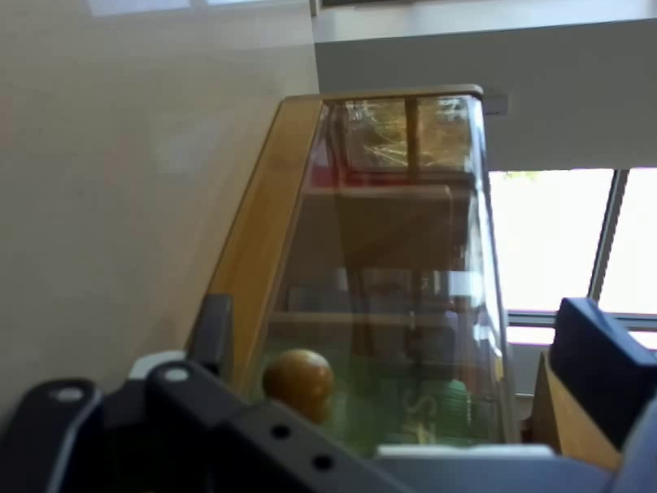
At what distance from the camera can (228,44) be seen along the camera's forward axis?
0.214 metres

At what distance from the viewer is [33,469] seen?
0.282 feet

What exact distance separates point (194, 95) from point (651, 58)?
2175 mm

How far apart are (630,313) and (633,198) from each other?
0.703 metres

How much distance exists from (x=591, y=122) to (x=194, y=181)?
7.299 ft

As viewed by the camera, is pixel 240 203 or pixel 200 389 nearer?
pixel 200 389

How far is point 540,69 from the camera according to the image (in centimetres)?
205.5

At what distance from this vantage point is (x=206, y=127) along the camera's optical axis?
7.51 inches

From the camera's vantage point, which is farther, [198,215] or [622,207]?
[622,207]

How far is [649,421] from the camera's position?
9.9 cm

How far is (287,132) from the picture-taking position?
0.256 metres

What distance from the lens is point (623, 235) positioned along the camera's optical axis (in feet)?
9.194

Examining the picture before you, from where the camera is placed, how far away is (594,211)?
2.723 m

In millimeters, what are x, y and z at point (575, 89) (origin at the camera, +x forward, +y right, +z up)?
(2085, 823, 529)

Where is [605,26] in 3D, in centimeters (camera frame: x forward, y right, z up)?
(195.1, 86.0, 68.9)

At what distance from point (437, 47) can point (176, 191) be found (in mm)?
2039

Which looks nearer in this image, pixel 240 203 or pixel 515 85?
pixel 240 203
